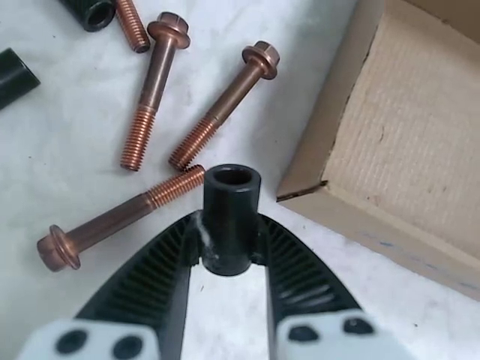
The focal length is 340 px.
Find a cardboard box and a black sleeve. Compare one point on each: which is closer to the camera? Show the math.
Cardboard box: at (405, 127), depth: about 21.6 cm
Black sleeve: at (230, 218), depth: about 11.9 cm
Depths: 11.9 < 21.6
Answer: black sleeve
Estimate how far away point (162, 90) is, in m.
0.177
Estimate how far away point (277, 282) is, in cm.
9.9
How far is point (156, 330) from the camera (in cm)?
8.3
